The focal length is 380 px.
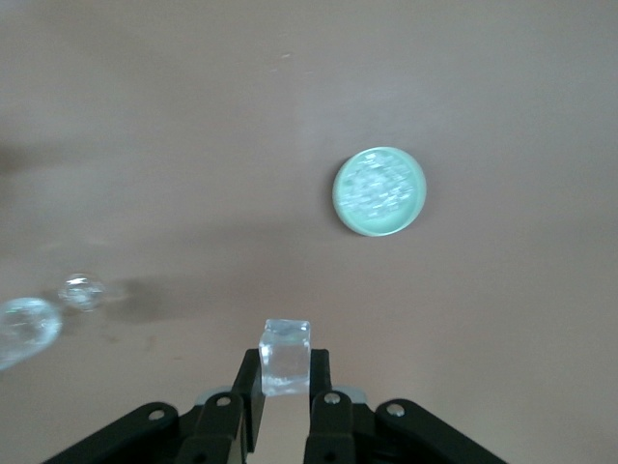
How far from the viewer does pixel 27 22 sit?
0.556 metres

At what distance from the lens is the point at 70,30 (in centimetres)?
55.9

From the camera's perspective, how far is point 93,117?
58.3 cm

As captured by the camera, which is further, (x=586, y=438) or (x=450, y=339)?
(x=586, y=438)

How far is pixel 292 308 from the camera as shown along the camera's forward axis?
0.650 metres

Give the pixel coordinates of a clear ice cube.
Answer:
(285, 356)

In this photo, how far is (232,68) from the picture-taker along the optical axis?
1.891 ft

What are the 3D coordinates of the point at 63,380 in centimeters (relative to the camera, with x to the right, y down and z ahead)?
(-44.4, 26.3, 66.3)

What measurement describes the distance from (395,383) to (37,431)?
663 millimetres

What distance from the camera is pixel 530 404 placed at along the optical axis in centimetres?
70.1

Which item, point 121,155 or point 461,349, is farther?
point 461,349

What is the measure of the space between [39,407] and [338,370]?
547 millimetres

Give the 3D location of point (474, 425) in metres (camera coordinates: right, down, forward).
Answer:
(0.312, 0.366, 0.706)

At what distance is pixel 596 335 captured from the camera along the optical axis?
2.225 ft

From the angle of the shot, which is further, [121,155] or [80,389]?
[80,389]

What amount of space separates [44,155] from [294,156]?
400mm

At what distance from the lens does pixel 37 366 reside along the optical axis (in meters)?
0.657

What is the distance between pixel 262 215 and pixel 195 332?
0.239 meters
